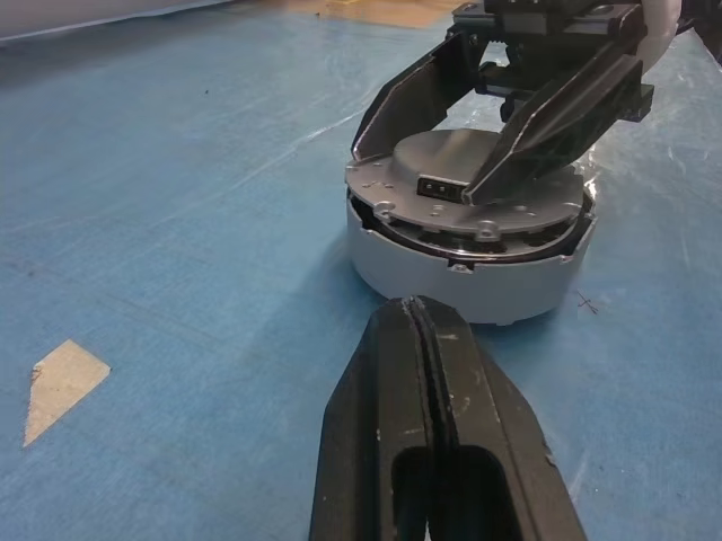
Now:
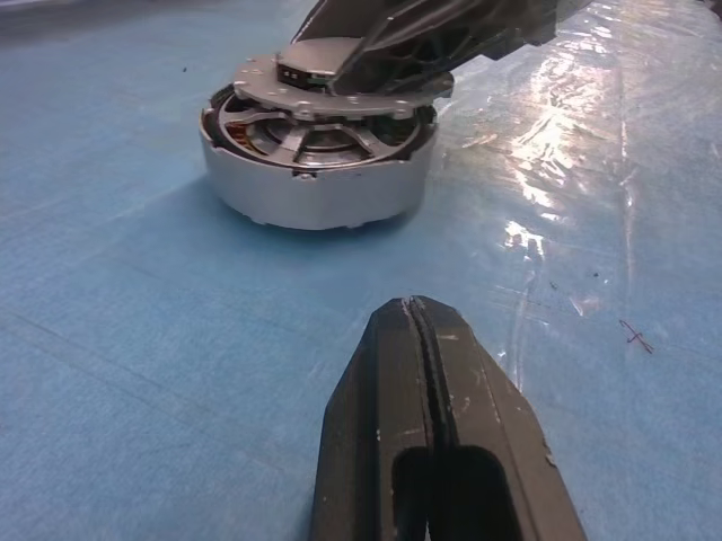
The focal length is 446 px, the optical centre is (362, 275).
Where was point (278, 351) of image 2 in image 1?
[310, 314]
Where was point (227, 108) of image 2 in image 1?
moved
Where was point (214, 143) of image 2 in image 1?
moved
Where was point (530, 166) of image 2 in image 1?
hidden
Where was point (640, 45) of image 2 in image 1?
hidden
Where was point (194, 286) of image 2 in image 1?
[240, 270]
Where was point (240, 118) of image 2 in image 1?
moved
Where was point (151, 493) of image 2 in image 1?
[229, 408]
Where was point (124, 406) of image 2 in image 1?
[200, 354]
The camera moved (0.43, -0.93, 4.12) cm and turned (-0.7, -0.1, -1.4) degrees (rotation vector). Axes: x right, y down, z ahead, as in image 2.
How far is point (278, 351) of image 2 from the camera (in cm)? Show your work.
Same point in image 1: (310, 314)
Lens distortion: small
Without the rotation = (310, 314) rotated by (0.7, 0.1, 1.4) degrees = (310, 307)
Shift in y = 307 - 351 = -44 px
Pixels from centre = 307 - 275 = 32 px
Depth = (focal length × move down - pixels from centre × move ahead) / shift = (446 × (-0.93) - 32 × 4.12) / (-44) = (-414.78 - 131.84) / (-44) = -546.62 / (-44) = 12.4 cm
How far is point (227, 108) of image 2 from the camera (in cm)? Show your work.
Same point in image 1: it moved, so can't triangulate
Depth ≈ 16.9 cm
